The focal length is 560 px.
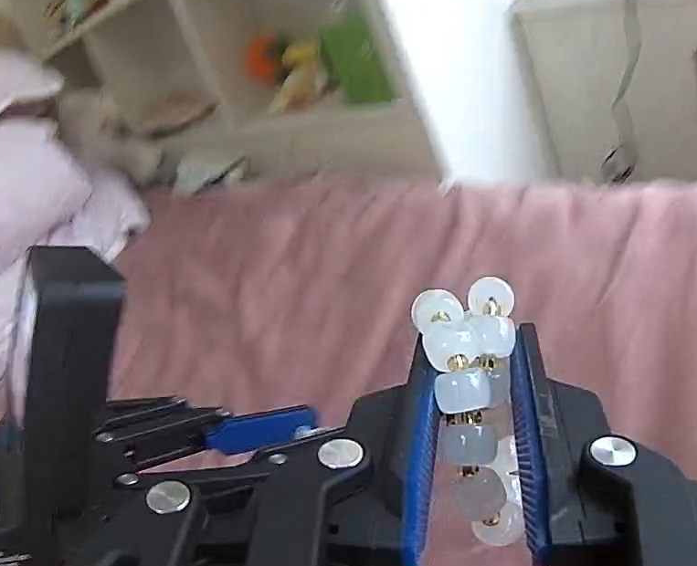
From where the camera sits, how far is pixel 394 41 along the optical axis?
0.626 meters

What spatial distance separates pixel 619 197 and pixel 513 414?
440mm

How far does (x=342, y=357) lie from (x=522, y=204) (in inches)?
8.90

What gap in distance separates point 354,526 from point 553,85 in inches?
38.11

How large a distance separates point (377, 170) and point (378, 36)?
0.204 meters

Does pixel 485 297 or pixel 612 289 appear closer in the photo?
pixel 485 297

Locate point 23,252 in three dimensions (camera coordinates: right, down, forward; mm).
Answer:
(-516, -27, 775)

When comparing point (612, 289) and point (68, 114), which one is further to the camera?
point (68, 114)

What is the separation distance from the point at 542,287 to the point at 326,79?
0.453 meters

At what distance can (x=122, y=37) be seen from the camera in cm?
105.2

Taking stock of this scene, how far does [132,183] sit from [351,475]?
1147mm

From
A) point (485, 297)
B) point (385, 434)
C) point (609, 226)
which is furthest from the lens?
point (609, 226)

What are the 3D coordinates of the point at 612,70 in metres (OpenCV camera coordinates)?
(0.429, -0.349, 0.805)

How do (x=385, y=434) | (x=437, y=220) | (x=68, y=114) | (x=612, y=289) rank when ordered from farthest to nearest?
1. (x=68, y=114)
2. (x=437, y=220)
3. (x=612, y=289)
4. (x=385, y=434)

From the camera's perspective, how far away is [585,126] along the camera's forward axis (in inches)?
35.59

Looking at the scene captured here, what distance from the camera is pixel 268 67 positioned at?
855 millimetres

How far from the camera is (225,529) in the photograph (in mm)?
74

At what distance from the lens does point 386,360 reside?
0.445 meters

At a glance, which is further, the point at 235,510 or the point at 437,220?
the point at 437,220

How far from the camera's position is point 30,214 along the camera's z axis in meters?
0.760

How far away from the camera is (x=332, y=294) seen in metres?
0.548

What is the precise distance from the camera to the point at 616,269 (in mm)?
397

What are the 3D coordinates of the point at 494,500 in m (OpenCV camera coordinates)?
(0.029, 0.047, 0.110)
